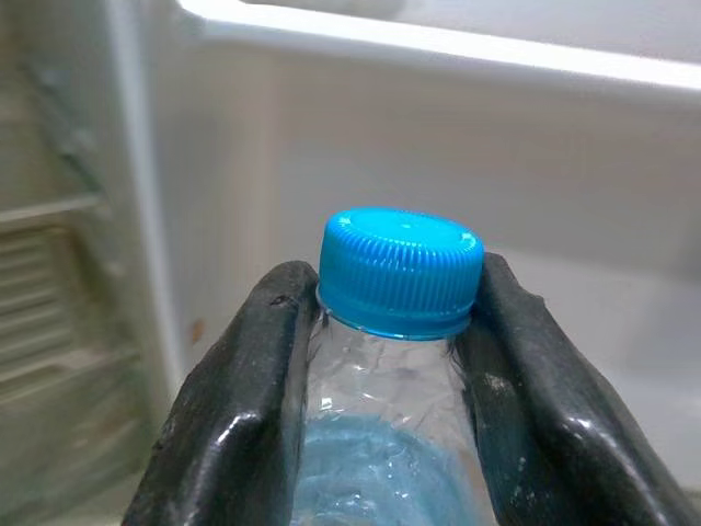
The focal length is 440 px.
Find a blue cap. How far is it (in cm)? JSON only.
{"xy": [402, 273], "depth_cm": 7.2}
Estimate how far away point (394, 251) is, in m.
0.072
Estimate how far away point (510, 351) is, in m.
0.066
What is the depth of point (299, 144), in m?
0.223
